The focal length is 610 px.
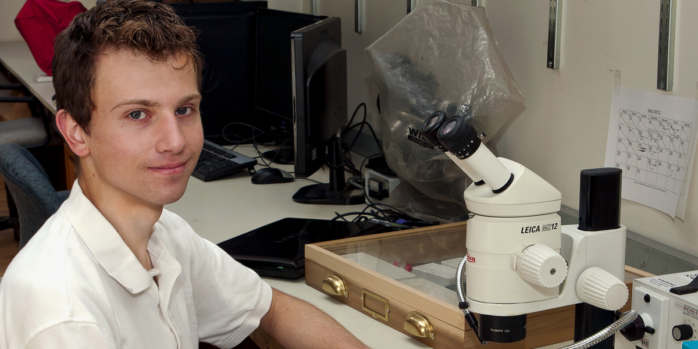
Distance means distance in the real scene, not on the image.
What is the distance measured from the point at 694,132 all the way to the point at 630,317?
0.46m

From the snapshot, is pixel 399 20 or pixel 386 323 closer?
pixel 386 323

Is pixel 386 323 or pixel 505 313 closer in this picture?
pixel 505 313

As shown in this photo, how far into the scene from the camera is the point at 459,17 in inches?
58.2

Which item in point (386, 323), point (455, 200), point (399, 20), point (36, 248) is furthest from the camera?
point (399, 20)

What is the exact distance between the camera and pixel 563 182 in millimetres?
1407

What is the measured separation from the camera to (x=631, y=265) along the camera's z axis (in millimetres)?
1179

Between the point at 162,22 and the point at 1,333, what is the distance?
46cm

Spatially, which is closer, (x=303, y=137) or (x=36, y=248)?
(x=36, y=248)

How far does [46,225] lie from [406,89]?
3.08 feet

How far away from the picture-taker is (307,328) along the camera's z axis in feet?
3.43

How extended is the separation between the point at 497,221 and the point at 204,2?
6.59 feet

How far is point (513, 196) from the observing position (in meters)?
0.76

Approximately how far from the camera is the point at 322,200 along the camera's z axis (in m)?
1.74

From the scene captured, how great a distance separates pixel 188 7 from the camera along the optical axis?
2322 mm

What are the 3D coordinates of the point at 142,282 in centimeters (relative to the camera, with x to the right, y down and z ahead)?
(-28, 15, 84)

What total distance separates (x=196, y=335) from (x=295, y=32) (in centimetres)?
90

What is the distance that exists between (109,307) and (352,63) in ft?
5.45

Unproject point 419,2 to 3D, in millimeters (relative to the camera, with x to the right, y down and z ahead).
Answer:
(181, -443, 1566)

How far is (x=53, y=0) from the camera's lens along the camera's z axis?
11.5 feet

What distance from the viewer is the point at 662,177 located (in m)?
1.17

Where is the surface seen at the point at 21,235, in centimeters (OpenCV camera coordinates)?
(-93, 17, 173)

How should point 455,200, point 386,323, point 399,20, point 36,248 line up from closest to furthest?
point 36,248, point 386,323, point 455,200, point 399,20
